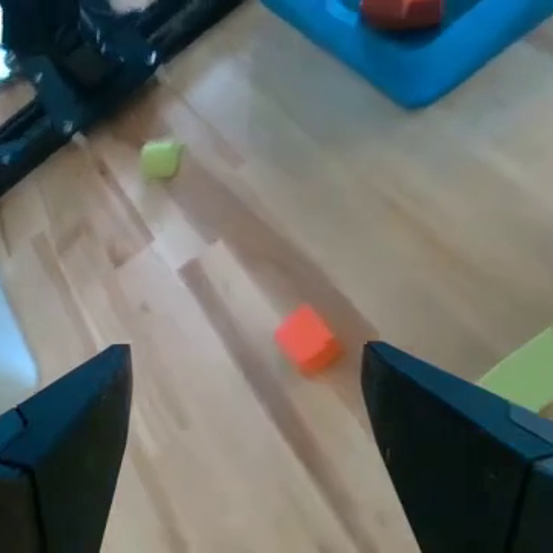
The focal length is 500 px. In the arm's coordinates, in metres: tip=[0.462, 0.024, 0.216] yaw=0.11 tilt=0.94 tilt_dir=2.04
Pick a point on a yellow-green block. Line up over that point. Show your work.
Yellow-green block: at (549, 366)
Where the gripper would land: (387, 477)
Offset right in the picture ≈ 0.093 m
Offset up in the picture ≈ 0.050 m
Picture right, in the arm's axes = (cos(yaw), sin(yaw)) = (cos(0.11), sin(0.11)) = (0.994, 0.110)
Picture up, in the arm's axes = (-sin(yaw), cos(yaw)) = (-0.110, 0.994)
Move = offset right × picture right + offset up × picture up = 0.093 × (0.994, 0.110) + 0.050 × (-0.110, 0.994) = (0.087, 0.060) m
Target = tip + move = (0.462, 0.024) + (0.087, 0.060) = (0.549, 0.084) m
Distance to move = √(0.087² + 0.060²) = 0.106 m
Lined up already (within 0.02 m)? 0.106 ≥ 0.02, so no
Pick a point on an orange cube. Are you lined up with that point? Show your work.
Orange cube: at (309, 344)
Where the gripper would land: (387, 477)
Offset right in the picture ≈ -0.030 m
Offset up in the picture ≈ 0.075 m
Picture right, in the arm's axes = (cos(yaw), sin(yaw)) = (cos(0.11), sin(0.11)) = (0.994, 0.110)
Picture up, in the arm's axes = (-sin(yaw), cos(yaw)) = (-0.110, 0.994)
Move = offset right × picture right + offset up × picture up = -0.030 × (0.994, 0.110) + 0.075 × (-0.110, 0.994) = (-0.038, 0.071) m
Target = tip + move = (0.462, 0.024) + (-0.038, 0.071) = (0.424, 0.095) m
Distance to move = √((-0.038)² + 0.071²) = 0.081 m
Lined up (within 0.02 m)? 0.081 ≥ 0.02, so no
